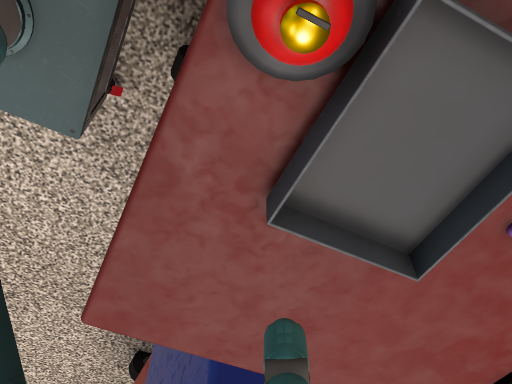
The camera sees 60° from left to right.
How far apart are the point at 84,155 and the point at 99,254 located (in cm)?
47.2

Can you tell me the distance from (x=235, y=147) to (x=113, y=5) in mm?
616

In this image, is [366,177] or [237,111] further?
[366,177]

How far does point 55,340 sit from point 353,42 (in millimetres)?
2214

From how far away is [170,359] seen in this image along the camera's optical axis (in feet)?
4.351

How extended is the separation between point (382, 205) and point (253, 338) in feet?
0.985

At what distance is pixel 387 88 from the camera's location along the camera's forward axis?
413 millimetres

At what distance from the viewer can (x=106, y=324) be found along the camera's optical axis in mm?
645

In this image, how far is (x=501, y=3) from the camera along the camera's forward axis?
14.56 inches

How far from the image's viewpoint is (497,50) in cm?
39.0

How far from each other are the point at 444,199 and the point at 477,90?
130 mm

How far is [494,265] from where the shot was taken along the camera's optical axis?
1.837 feet

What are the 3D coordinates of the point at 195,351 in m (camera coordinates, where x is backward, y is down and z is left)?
(-0.684, 0.248, 0.094)

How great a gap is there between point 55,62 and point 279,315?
0.750 meters

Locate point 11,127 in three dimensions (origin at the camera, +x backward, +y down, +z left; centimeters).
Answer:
(-141.7, -20.8, 78.7)

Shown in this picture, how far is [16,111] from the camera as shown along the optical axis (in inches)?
41.28

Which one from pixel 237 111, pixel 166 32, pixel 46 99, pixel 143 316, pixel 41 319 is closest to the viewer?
pixel 237 111

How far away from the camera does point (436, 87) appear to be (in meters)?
0.412

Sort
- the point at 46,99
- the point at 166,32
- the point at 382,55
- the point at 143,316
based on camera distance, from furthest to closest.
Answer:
the point at 166,32 > the point at 46,99 > the point at 143,316 > the point at 382,55

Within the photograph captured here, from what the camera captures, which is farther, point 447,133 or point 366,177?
point 366,177

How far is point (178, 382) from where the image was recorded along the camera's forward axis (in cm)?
114.4

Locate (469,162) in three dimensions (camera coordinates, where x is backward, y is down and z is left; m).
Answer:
(-0.461, -0.031, -0.224)

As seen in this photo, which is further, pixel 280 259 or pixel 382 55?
pixel 280 259
